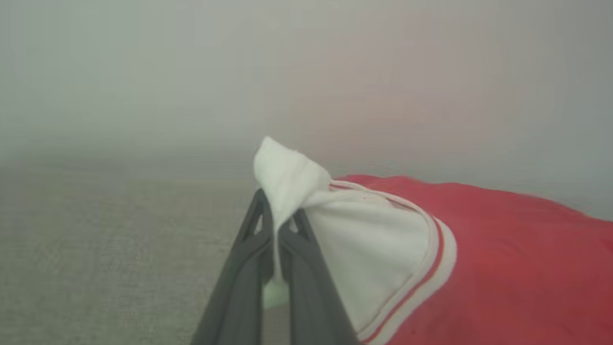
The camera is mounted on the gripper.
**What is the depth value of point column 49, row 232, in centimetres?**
21.4

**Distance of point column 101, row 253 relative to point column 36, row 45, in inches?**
11.7

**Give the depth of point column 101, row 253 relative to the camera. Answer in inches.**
8.3

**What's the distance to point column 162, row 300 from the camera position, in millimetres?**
194

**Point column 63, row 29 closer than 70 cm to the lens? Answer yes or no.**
yes

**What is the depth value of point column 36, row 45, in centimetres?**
31.8

